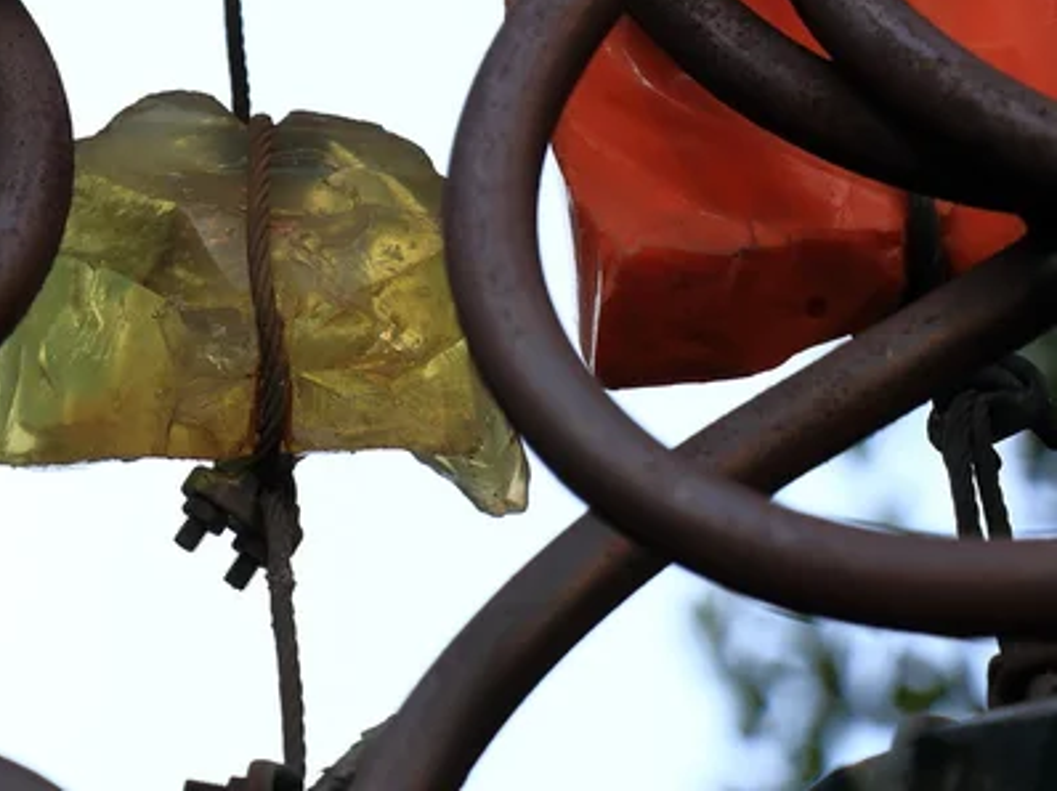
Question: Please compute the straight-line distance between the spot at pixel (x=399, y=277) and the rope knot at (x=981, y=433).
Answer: about 0.20 metres

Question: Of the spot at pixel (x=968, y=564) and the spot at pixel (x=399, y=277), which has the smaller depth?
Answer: the spot at pixel (x=968, y=564)

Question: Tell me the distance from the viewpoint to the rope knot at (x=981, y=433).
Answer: about 1.41 metres

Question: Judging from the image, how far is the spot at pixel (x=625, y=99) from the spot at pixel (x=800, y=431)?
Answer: about 0.20 metres

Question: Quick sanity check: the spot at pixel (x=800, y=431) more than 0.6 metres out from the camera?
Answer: yep

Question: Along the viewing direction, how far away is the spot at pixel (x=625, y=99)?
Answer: about 1.38 metres

